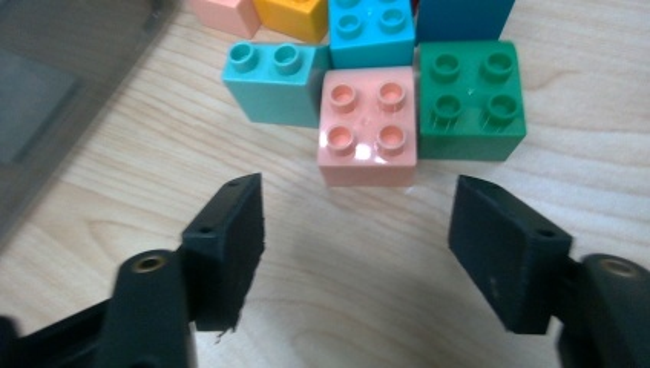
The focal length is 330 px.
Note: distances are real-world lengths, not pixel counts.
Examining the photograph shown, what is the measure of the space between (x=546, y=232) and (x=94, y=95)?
0.624 feet

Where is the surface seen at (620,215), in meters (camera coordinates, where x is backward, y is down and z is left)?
(-0.106, 0.010, -0.095)

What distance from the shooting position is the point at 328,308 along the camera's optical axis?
111 millimetres

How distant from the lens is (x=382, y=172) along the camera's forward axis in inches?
4.35

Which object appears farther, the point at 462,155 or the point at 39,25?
the point at 39,25

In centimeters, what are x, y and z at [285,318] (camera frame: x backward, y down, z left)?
(-11.2, 4.5, 1.3)

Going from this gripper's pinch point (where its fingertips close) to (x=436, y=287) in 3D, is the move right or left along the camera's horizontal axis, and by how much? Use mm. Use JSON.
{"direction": "right", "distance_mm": 27}

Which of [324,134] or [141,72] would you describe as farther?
[141,72]

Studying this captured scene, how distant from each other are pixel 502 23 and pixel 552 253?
10.0 cm

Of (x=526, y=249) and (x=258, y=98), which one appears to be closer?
(x=526, y=249)

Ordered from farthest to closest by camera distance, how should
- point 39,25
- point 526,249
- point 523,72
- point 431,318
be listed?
point 39,25
point 523,72
point 431,318
point 526,249

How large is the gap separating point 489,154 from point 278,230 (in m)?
0.079

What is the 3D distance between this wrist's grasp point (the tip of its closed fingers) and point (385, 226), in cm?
1.6

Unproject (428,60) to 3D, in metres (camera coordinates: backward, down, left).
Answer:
(-0.117, -0.043, -0.037)

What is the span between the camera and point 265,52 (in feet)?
0.379

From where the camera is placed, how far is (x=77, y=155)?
15.1 centimetres

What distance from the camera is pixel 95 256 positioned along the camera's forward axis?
13.2 centimetres

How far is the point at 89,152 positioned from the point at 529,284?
17.4 cm

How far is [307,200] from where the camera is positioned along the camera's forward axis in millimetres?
125

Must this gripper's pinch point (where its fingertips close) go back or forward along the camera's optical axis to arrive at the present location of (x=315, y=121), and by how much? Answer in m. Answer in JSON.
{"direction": "forward", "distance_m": 0.019}

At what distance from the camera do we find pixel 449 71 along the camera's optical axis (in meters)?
0.114

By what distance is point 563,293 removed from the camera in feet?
0.204

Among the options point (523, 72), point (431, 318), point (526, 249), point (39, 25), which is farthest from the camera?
point (39, 25)

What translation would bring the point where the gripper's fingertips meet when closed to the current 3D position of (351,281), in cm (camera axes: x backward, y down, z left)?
(0.0, 2.7, 0.0)

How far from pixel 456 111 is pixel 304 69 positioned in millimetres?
51

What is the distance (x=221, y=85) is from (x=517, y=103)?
11.9cm

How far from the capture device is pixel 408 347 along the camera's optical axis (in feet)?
0.337
